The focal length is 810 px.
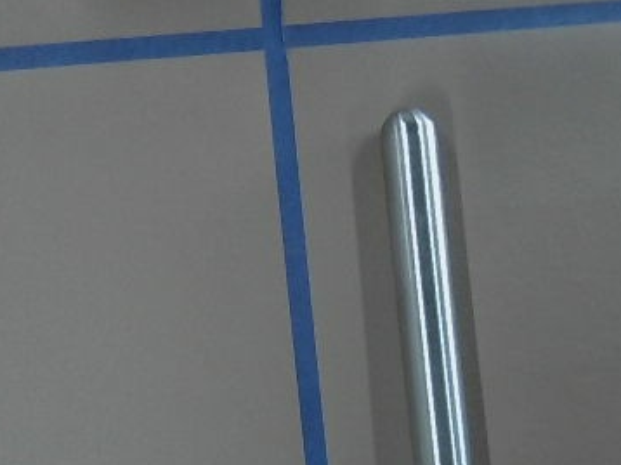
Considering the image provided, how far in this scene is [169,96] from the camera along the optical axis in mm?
351

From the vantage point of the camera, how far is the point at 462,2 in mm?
367

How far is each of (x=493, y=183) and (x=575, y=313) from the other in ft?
0.23

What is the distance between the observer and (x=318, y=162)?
0.36 m

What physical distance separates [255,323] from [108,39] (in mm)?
137

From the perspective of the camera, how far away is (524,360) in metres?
0.36

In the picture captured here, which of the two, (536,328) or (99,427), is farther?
(536,328)

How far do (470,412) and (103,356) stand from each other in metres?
0.17

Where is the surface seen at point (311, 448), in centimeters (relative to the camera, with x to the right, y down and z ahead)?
(0.0, 9.5, 35.1)

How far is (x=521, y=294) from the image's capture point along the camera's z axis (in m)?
0.36

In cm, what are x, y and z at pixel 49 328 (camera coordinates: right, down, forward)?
(-11.2, 4.1, 34.1)

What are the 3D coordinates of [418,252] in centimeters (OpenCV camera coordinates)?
(4.6, 0.9, 34.6)

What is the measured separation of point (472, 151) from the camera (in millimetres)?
365

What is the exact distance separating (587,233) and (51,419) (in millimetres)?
251

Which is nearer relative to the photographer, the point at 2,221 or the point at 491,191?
the point at 2,221

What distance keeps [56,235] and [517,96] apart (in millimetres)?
211

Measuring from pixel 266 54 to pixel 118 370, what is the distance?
0.495 feet

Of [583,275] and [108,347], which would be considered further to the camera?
[583,275]

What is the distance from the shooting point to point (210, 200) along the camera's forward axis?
1.152 ft

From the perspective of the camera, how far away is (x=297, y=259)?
0.35m

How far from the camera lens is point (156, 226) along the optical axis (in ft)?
1.14
